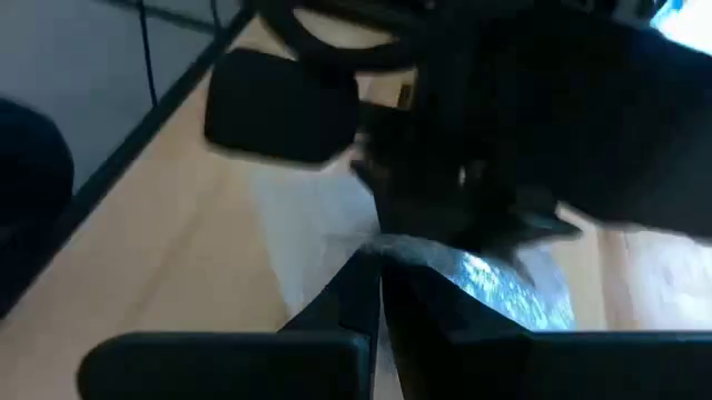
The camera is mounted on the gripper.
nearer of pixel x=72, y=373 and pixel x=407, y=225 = Pixel x=407, y=225
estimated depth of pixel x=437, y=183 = 11.5 centimetres
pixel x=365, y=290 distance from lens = 7.2 centimetres
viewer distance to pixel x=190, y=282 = 21.2 centimetres
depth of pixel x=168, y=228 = 22.6 centimetres
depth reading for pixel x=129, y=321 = 19.8 centimetres
